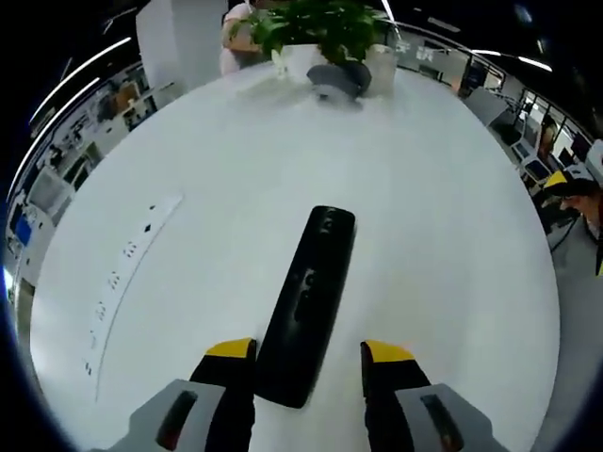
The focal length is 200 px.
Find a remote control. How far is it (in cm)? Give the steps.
Position in the image: (309, 303)
Endpoints: (279, 296), (335, 315)
Apparent span = sqrt((335 - 279)^2 + (315 - 296)^2) = 59 px
Physical span: about 4.1 cm
Distance = focal length * physical span / apparent span = 200 * 4.1 / 59 = 13.9 cm
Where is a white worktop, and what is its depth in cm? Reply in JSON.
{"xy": [443, 245], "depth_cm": 17.0}
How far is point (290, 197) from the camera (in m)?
0.20
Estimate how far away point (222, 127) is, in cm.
29.0
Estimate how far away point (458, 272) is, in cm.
15.5
